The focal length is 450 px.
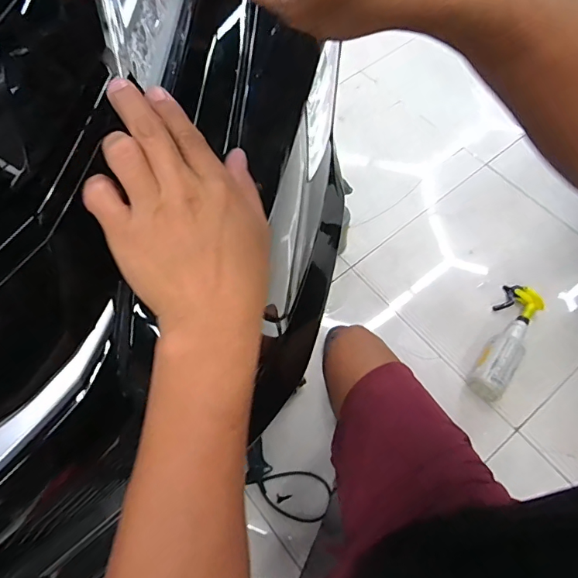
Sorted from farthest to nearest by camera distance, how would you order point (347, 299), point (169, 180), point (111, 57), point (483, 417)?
1. point (347, 299)
2. point (483, 417)
3. point (111, 57)
4. point (169, 180)

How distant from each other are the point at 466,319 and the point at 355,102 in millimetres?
783

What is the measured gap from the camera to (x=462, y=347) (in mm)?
1197

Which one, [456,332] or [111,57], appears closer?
[111,57]

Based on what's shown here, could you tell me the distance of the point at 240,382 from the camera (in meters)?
0.257

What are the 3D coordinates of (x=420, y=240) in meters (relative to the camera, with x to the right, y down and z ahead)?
(0.375, -0.138, 1.290)

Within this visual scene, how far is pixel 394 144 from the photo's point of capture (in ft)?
4.976

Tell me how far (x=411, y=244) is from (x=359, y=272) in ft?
0.547

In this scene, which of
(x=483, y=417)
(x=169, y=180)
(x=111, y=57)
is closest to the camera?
(x=169, y=180)

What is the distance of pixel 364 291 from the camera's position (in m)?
1.282

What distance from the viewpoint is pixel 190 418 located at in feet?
0.810

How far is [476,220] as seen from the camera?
1.384 metres

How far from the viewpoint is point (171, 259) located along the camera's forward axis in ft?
0.837

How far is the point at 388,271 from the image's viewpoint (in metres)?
1.295

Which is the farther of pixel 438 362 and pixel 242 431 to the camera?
pixel 438 362

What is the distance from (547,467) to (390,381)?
0.711 m

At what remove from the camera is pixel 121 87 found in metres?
0.269

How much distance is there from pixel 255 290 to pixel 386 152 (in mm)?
1391

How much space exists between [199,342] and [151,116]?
132 mm

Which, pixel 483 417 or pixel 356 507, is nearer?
pixel 356 507

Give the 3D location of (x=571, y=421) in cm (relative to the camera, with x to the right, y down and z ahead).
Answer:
(68.2, 32.1, 109.0)

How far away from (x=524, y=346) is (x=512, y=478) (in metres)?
0.323

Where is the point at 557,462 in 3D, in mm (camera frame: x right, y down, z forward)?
(642, 416, 1079)
